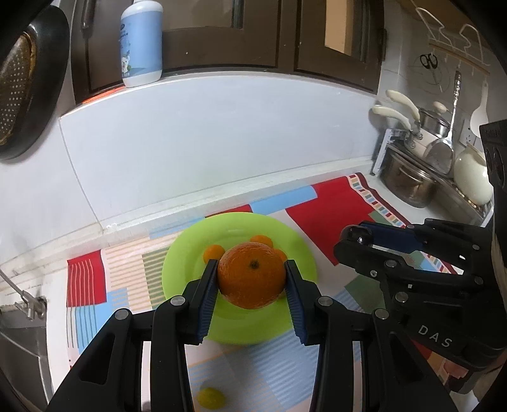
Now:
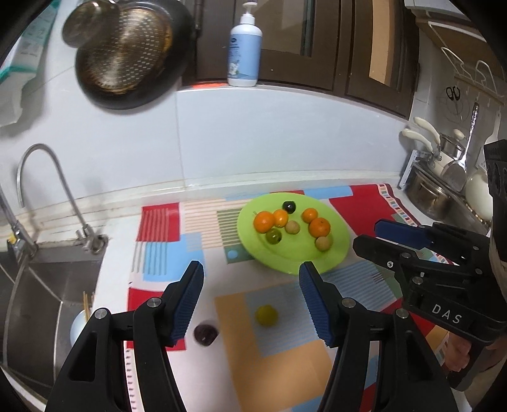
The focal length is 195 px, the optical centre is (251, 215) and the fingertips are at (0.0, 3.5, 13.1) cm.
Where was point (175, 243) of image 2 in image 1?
[102, 304]
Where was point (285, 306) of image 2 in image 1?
[232, 380]
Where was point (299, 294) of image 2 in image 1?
[249, 359]
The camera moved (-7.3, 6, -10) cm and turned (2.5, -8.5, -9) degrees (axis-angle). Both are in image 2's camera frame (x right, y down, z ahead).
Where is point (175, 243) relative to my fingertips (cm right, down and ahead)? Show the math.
Match in image 1: (102, 304)
Lens distortion: too large to triangulate
Depth ≈ 33.2 cm
Right of the camera ≈ -13.7 cm
Down from the camera ≈ 5.1 cm
Offset = (right, down, depth) − fingertips = (-13.7, 5.1, 33.2) − (0.0, 3.5, 13.1) = (-13.7, 1.6, 20.1) cm
If I closed now, would that point be between the fingertips? no
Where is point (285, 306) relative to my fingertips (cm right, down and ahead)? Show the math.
Match in image 1: (232, 380)
Lens distortion: too large to triangulate
Depth ≈ 25.5 cm
Right of the camera ≈ 4.8 cm
Down from the camera ≈ 13.1 cm
Offset = (right, down, depth) − fingertips = (4.8, 13.1, 25.5) − (0.0, 3.5, 13.1) = (4.8, 9.6, 12.4) cm
If I closed now, would that point be between the fingertips? no
